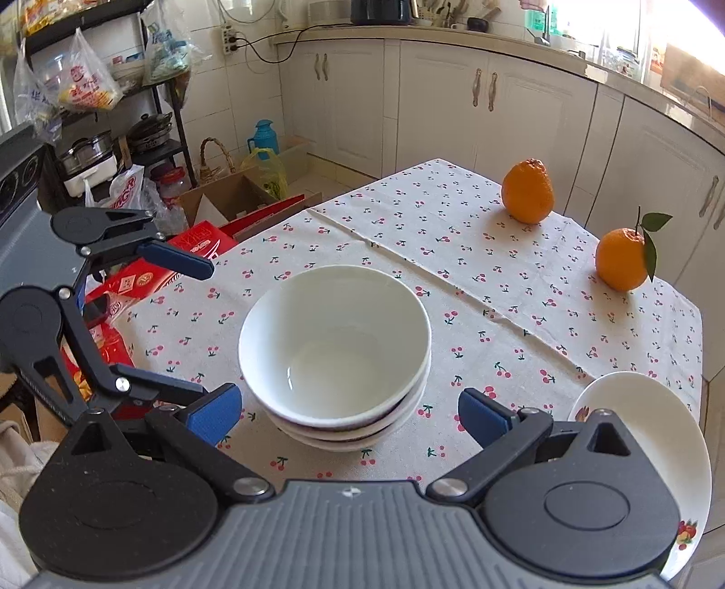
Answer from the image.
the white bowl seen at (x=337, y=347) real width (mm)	108
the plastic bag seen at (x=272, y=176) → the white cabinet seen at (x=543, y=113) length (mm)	1075
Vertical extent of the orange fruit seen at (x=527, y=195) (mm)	85
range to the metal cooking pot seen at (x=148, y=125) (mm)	1110
